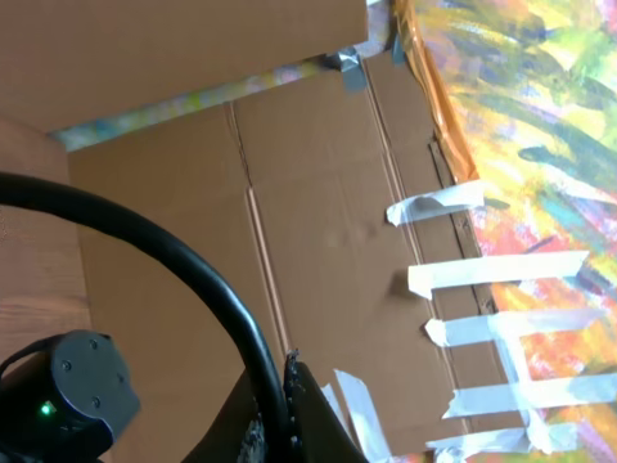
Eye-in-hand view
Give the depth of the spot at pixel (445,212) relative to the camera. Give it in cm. The camera is 86.3 cm from the spot at pixel (445,212).
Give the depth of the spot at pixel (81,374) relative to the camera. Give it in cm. The camera is 23.7 cm from the spot at pixel (81,374).
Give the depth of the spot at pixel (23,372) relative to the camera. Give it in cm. The camera is 23.0 cm from the spot at pixel (23,372).
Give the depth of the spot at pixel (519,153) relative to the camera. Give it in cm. The camera is 86.8 cm from the spot at pixel (519,153).
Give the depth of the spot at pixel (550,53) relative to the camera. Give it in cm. The camera is 88.9 cm from the spot at pixel (550,53).
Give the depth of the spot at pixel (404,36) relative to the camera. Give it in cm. The camera is 90.9 cm from the spot at pixel (404,36).
